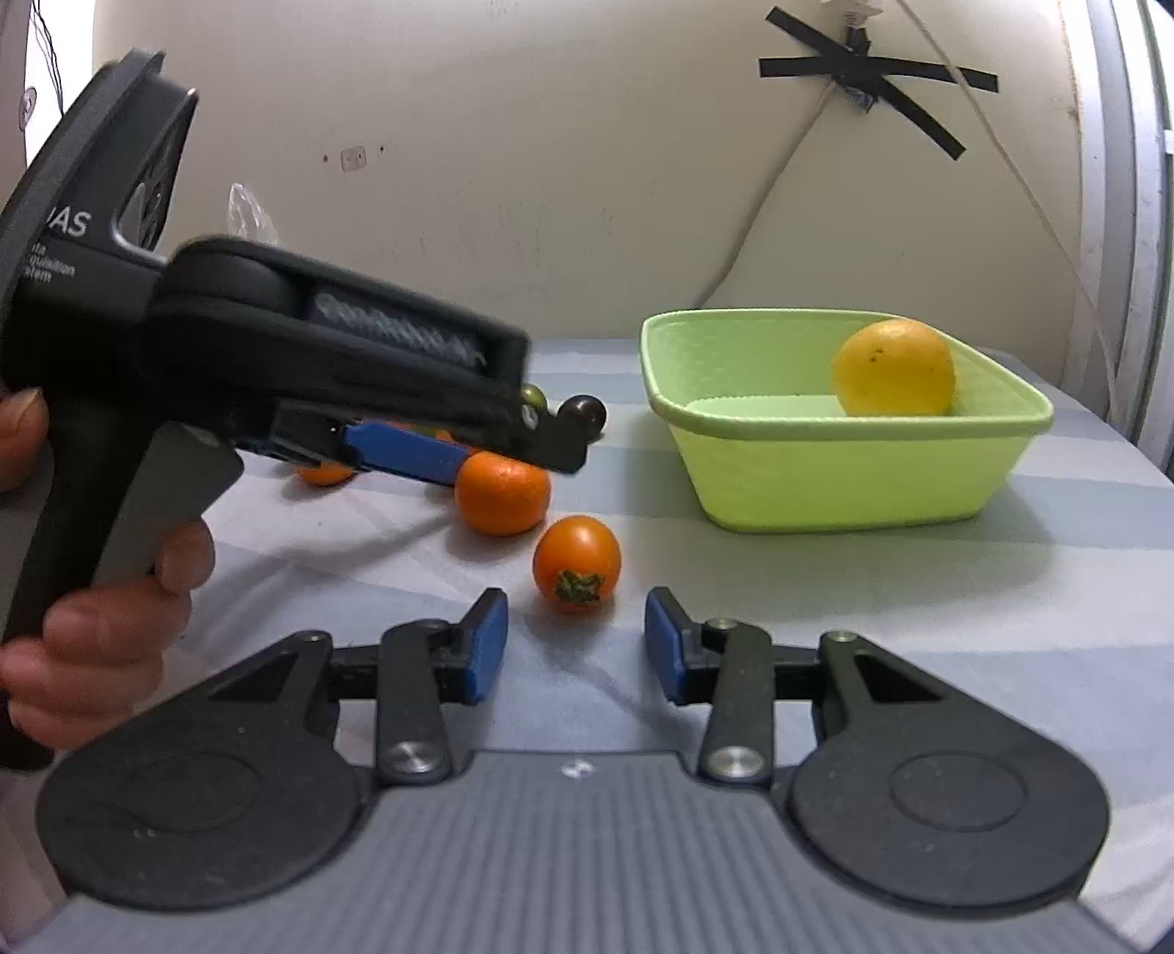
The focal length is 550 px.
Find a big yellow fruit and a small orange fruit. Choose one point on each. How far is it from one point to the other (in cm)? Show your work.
Big yellow fruit: pixel (894, 369), depth ≈ 21.7 cm
Small orange fruit: pixel (503, 498), depth ≈ 21.3 cm
Offset in the image plane ≈ 18.4 cm
Depth offset = 21.7 − 21.3 = 0.4 cm
Distance = √(offset in the image plane² + depth offset²) = √(18.4² + 0.4²) = 18.4 cm
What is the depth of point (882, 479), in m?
0.175
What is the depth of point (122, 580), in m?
0.096
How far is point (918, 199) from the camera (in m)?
0.378
